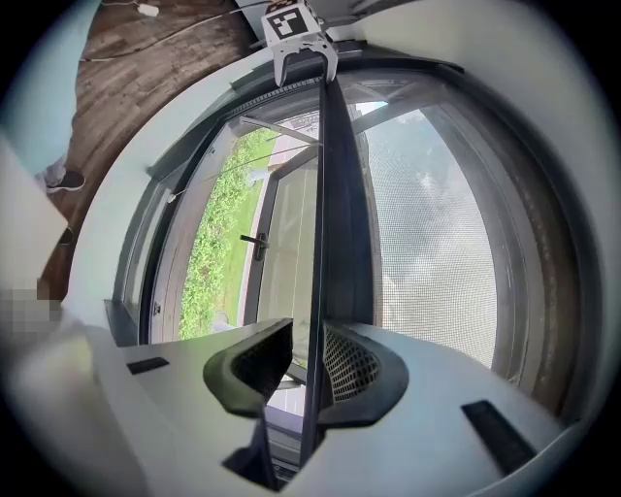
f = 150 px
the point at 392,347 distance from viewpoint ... 5 cm
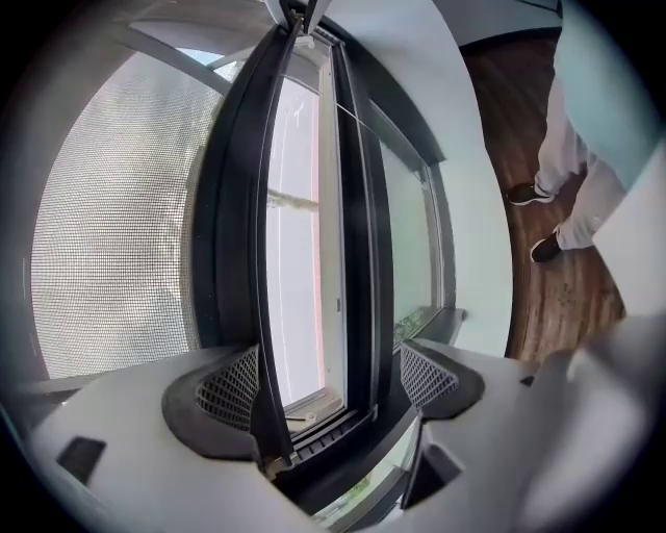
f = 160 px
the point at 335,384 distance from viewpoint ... 25 cm
